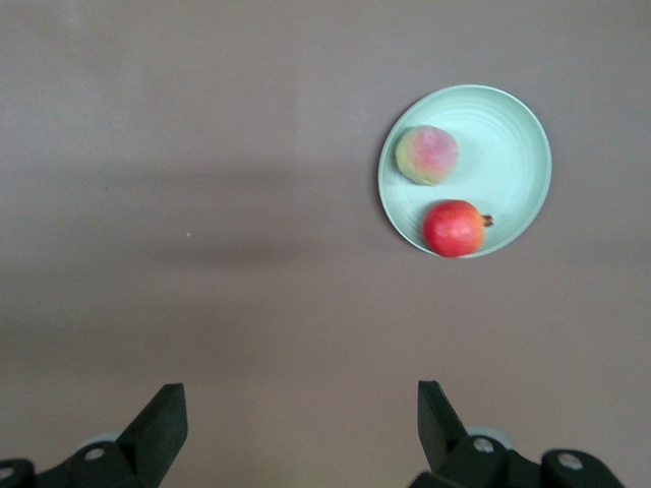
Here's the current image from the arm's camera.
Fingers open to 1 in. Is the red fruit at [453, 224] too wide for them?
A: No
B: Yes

B: Yes

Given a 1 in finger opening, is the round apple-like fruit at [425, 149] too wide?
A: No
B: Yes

B: Yes

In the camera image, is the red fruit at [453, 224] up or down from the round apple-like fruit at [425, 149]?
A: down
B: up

A: down

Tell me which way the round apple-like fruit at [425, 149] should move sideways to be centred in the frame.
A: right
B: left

B: left

